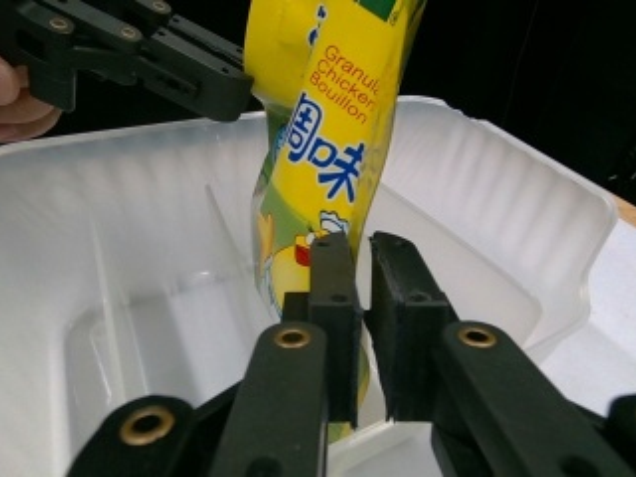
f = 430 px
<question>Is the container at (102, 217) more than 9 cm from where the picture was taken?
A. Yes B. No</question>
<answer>A. Yes</answer>
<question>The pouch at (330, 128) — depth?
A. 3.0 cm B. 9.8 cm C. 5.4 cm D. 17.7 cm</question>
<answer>B. 9.8 cm</answer>
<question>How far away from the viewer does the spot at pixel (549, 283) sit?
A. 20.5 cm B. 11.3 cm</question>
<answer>A. 20.5 cm</answer>
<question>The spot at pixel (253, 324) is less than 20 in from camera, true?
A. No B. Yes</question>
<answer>B. Yes</answer>
